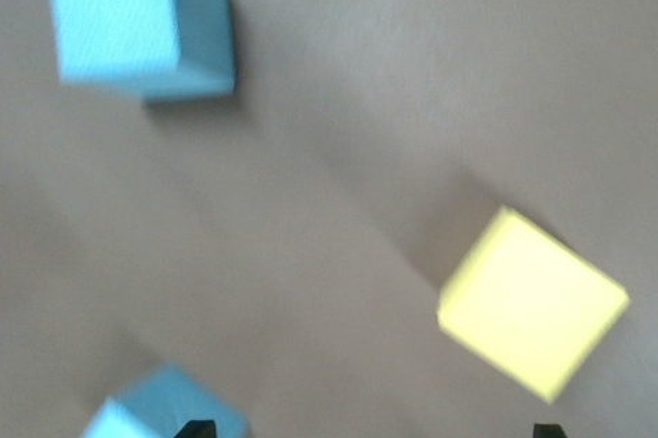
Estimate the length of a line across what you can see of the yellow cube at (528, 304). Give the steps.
Actual span: about 6.2 cm
Opposite edges: (488, 362), (569, 249)
Span in the image = sqrt((569 - 488)^2 + (362 - 249)^2) = 139 px
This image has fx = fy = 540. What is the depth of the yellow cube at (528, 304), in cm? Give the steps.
Distance from the camera = focal length * actual span / span in the image = 540 * 6.2 / 139 = 24.1 cm
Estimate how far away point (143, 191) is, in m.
0.315
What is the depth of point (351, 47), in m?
0.291
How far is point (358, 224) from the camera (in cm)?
30.3
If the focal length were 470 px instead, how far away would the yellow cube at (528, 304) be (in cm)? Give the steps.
Distance from the camera = focal length * actual span / span in the image = 470 * 6.2 / 139 = 21.0 cm
